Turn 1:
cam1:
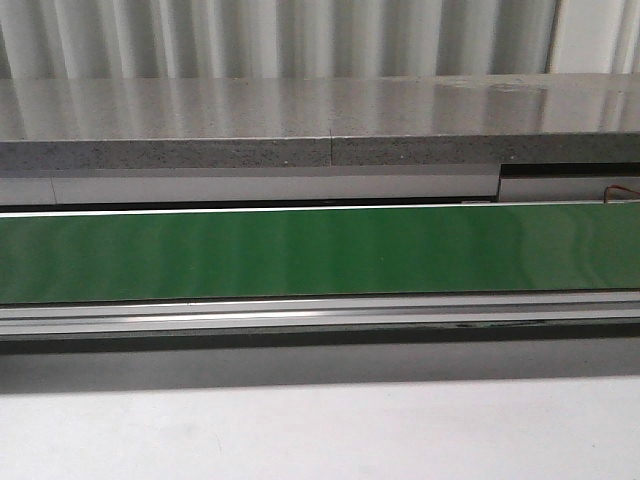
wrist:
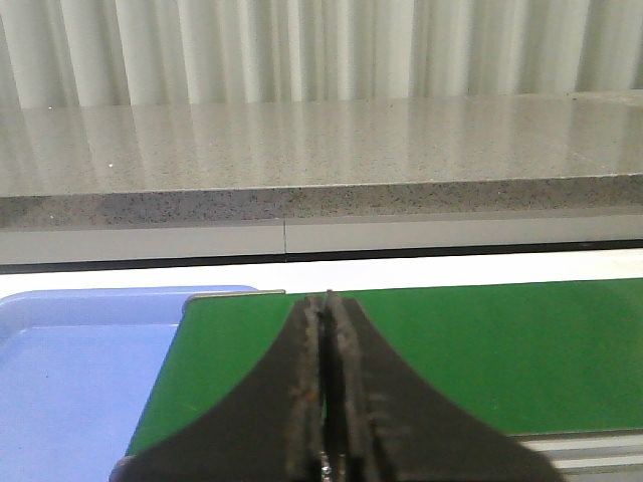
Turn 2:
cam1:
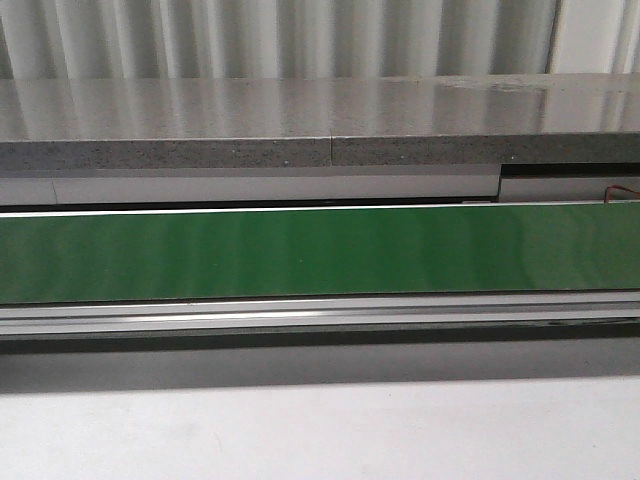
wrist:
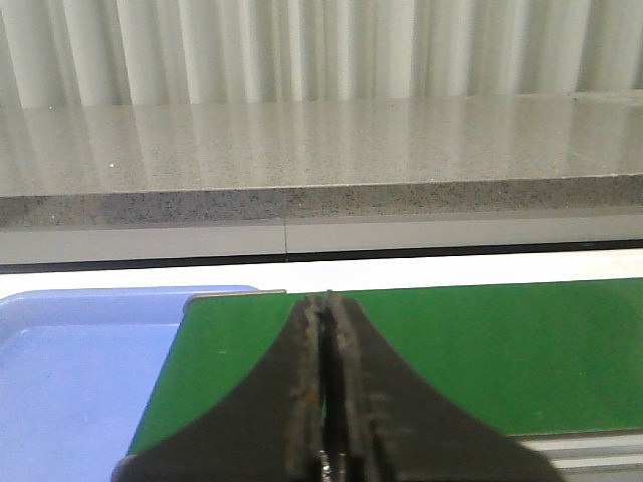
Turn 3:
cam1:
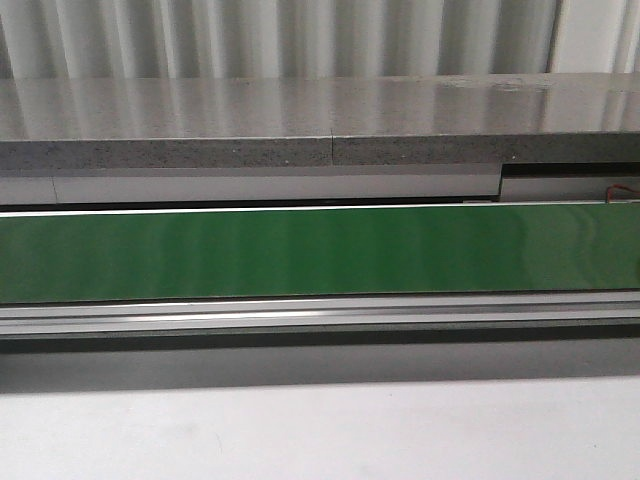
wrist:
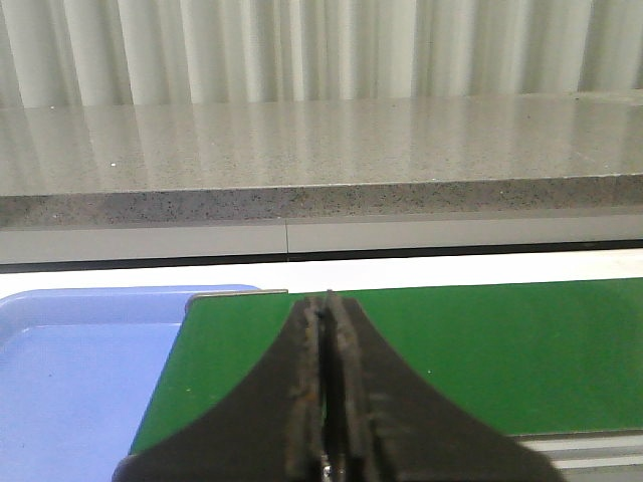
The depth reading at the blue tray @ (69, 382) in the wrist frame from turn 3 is 16 in.
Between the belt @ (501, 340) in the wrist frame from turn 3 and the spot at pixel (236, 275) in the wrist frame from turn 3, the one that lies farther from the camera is the spot at pixel (236, 275) in the wrist frame from turn 3.
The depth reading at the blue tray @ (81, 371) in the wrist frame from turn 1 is 16 in.
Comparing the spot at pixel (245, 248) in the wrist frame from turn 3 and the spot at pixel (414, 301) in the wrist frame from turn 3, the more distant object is the spot at pixel (245, 248) in the wrist frame from turn 3.
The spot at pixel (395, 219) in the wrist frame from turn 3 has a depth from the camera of 22 in.
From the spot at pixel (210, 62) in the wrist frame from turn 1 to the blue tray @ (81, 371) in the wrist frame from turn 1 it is 31 in.
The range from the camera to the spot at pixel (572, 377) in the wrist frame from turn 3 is 11 in.
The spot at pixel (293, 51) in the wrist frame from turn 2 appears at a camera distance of 40 in.
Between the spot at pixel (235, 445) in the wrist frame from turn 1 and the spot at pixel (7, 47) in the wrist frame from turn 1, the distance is 47 in.
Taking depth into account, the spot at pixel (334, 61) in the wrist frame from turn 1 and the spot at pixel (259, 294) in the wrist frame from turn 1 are 30 in apart.
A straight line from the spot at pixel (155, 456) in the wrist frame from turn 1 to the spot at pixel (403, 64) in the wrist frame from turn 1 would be 41 in long.
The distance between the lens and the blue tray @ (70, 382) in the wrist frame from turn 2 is 16 in.
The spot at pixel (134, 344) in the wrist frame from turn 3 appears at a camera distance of 17 in.
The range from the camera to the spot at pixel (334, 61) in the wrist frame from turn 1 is 41 in.
